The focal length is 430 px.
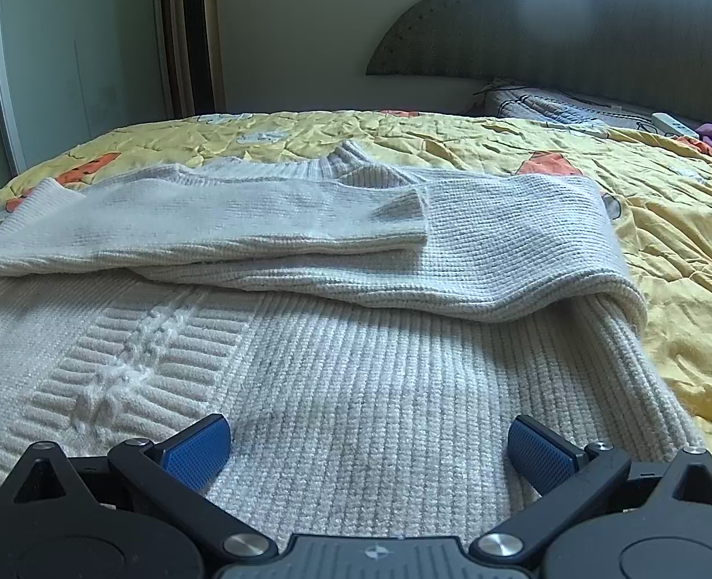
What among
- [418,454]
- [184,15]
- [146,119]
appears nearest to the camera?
[418,454]

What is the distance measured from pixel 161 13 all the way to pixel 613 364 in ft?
5.584

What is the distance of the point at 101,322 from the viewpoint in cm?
19.9

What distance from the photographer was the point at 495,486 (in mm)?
119

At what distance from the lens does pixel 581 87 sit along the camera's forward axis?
1196 mm

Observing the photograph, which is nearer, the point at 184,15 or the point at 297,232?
the point at 297,232

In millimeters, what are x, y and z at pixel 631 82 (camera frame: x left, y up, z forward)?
(-925, 730, 1136)

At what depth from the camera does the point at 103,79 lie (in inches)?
40.87

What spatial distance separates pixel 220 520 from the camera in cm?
6.2

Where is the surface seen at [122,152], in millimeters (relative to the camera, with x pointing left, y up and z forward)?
(341, 204, 545)

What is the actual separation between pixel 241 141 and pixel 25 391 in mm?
436

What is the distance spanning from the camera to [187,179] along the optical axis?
0.373 metres

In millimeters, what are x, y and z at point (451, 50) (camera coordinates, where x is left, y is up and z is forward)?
(-299, 775, 1222)

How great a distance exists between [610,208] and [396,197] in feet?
0.590

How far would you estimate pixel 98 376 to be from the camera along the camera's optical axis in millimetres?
160

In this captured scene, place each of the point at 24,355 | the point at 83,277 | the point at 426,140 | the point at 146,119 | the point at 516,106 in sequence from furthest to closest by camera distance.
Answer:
the point at 146,119, the point at 516,106, the point at 426,140, the point at 83,277, the point at 24,355

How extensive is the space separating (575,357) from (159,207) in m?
0.278

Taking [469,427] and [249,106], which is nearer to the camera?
[469,427]

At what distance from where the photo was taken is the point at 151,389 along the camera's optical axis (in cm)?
15.7

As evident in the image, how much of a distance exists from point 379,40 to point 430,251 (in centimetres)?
129.1

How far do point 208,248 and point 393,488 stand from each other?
0.153 meters

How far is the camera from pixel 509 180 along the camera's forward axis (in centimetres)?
28.9

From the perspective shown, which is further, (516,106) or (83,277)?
(516,106)
